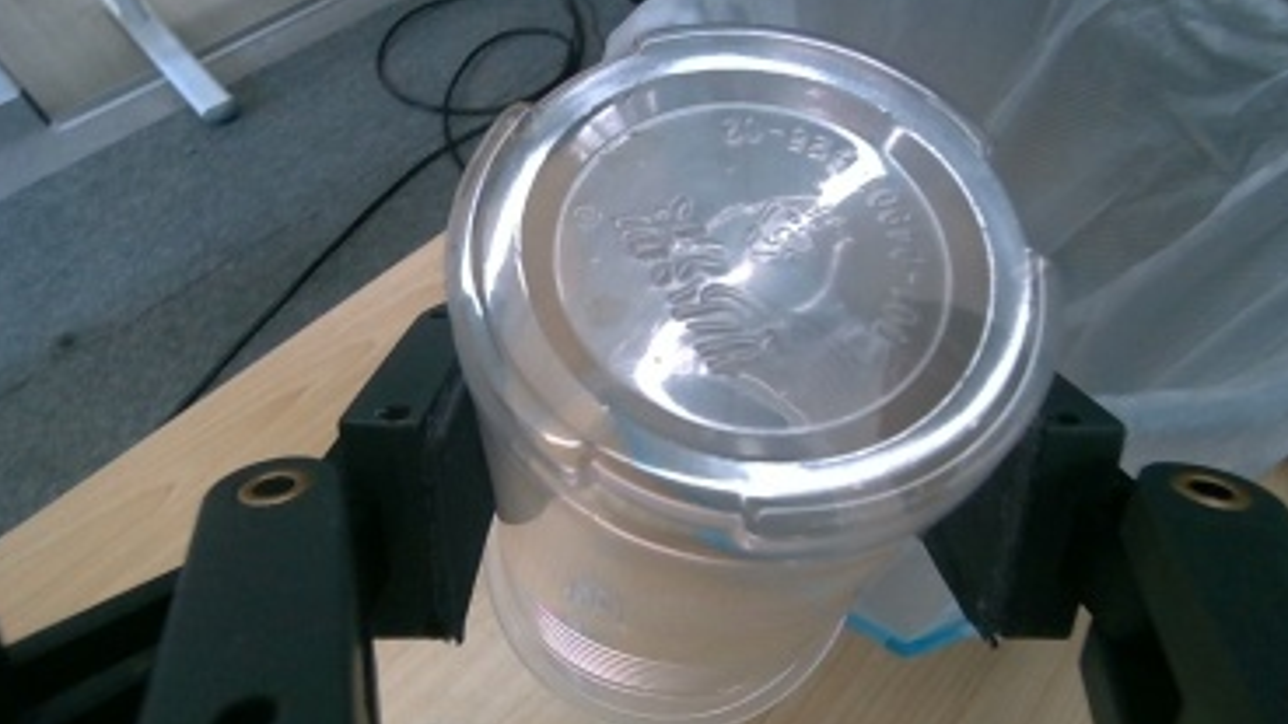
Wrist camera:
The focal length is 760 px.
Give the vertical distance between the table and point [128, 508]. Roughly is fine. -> It's 0 cm up.
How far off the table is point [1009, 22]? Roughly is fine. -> It's 23 cm up.
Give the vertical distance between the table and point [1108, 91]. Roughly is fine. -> It's 22 cm up.
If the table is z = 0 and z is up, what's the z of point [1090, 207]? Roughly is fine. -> Its height is 17 cm.
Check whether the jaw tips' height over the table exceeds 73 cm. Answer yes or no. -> No
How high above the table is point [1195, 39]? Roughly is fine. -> It's 25 cm up.
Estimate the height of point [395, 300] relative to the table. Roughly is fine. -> Its height is 0 cm.
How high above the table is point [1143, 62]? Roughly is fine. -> It's 24 cm up.
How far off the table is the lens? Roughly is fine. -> The camera is at 43 cm.
